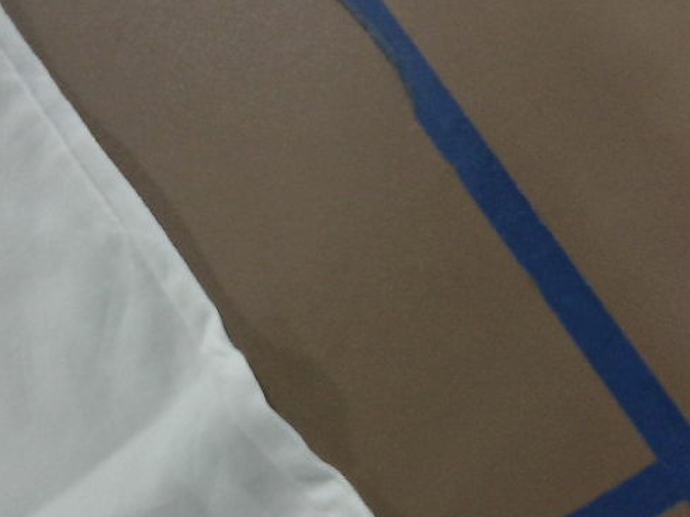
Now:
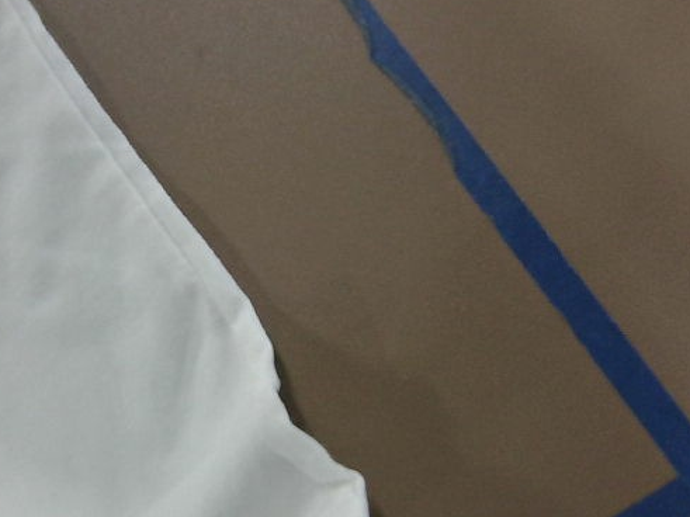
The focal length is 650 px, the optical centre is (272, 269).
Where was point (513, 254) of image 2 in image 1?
[479, 208]
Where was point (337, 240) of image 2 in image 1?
[283, 190]
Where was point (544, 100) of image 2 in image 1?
[517, 35]
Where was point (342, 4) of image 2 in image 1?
out of view
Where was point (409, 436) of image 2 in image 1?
[357, 411]
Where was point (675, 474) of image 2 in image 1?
[653, 457]
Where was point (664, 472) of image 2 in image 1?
[641, 456]
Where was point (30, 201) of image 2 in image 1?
out of view
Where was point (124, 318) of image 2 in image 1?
[38, 274]
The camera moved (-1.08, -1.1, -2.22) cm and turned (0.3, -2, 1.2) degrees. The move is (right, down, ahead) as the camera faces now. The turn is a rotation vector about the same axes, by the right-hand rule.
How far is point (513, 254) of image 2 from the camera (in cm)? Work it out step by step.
Match in image 1: (479, 208)
Lens distortion: small
Without the rotation = (479, 208) rotated by (-0.3, 2, -1.2) degrees = (503, 206)
Parallax in y = 206 − 254 = -48 px
Pixels from centre = 206 − 269 = -63 px
Depth = (focal length × move down − pixels from centre × move ahead) / parallax = (650 × (-1.1) − (-63) × (-2.22)) / (-48) = (-715 − 139.86) / (-48) = -854.86 / (-48) = 17.8 cm
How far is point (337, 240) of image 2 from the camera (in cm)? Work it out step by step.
Match in image 1: (283, 190)
Lens distortion: small
Without the rotation = (283, 190) rotated by (-0.3, 2, -1.2) degrees = (304, 193)
Parallax in y = 193 − 240 = -47 px
Pixels from centre = 193 − 269 = -76 px
Depth = (focal length × move down − pixels from centre × move ahead) / parallax = (650 × (-1.1) − (-76) × (-2.22)) / (-47) = (-715 − 168.72) / (-47) = -883.72 / (-47) = 18.8 cm
